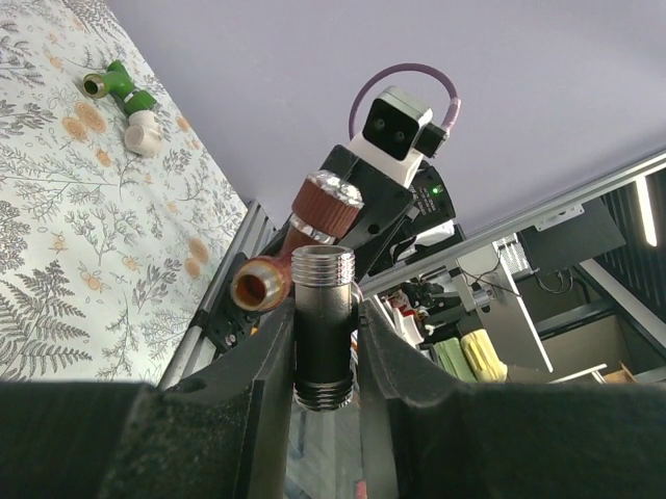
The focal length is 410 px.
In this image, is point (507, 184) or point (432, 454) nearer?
point (432, 454)

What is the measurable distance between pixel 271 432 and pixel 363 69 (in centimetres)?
74.1

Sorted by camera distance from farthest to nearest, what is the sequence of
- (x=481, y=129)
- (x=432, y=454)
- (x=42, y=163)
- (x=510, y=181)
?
(x=510, y=181)
(x=481, y=129)
(x=42, y=163)
(x=432, y=454)

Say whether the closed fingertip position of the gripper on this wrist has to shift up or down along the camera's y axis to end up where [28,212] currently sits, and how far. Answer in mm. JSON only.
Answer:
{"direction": "up", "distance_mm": 54}

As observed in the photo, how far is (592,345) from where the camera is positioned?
4.88m

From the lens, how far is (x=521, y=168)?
82.1 cm

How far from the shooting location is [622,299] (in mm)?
4938

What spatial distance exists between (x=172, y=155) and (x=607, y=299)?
605.2cm

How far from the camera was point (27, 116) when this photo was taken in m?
0.38

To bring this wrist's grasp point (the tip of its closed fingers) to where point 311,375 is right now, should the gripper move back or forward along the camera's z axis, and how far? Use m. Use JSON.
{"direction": "back", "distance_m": 0.021}

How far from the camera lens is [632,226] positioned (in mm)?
4314

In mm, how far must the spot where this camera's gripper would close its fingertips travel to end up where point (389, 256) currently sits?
313

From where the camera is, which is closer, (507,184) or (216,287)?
(216,287)

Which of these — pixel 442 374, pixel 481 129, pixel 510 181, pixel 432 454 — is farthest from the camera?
pixel 510 181

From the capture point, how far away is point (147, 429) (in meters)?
0.04

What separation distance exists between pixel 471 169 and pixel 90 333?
72.6 centimetres

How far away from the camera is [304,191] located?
234 millimetres

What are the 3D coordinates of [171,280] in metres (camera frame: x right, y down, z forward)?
(-0.192, 0.030, 0.471)

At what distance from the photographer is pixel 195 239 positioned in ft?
1.83

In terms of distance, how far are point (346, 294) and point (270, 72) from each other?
2.270 ft

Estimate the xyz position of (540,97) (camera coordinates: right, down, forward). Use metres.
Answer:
(0.382, -0.293, 0.745)

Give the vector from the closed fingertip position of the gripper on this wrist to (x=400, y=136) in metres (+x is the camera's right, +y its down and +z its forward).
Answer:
(0.053, -0.108, 0.157)

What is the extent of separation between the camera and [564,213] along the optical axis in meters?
0.97

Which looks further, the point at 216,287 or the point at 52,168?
the point at 216,287

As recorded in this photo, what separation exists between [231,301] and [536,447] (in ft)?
1.79

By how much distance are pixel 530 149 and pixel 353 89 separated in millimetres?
371

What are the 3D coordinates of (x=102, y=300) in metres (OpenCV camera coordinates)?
(-0.213, 0.043, 0.367)
